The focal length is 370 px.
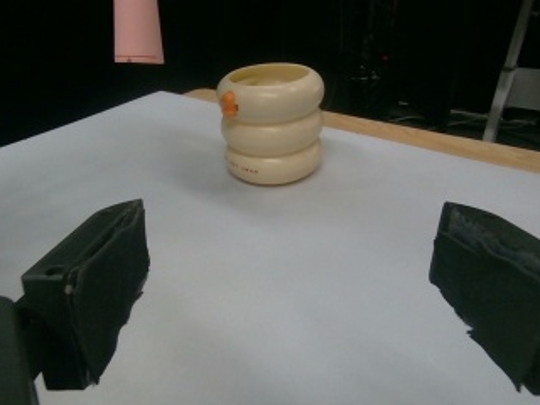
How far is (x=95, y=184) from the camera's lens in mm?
396

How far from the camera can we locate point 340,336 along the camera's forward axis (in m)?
0.22

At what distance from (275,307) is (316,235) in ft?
0.27

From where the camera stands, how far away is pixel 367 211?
0.33m

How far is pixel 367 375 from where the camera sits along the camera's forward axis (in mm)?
201

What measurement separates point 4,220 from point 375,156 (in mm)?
389

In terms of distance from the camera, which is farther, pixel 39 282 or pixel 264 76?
pixel 264 76

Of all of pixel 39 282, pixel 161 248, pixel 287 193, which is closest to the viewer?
pixel 39 282

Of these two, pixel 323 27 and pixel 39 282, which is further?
pixel 323 27

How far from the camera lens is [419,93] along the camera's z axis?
1834mm

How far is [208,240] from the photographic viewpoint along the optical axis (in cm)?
30.5

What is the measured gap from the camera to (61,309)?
0.06 meters

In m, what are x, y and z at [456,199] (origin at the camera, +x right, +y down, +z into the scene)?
(0.165, -0.002, 0.333)

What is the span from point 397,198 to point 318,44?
134.3 centimetres

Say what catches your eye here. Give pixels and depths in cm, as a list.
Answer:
- cup (272, 124): 33.2 cm

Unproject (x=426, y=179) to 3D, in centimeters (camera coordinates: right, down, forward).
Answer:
(15.1, -2.2, 36.4)

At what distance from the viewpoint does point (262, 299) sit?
249 millimetres

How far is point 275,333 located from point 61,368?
172mm
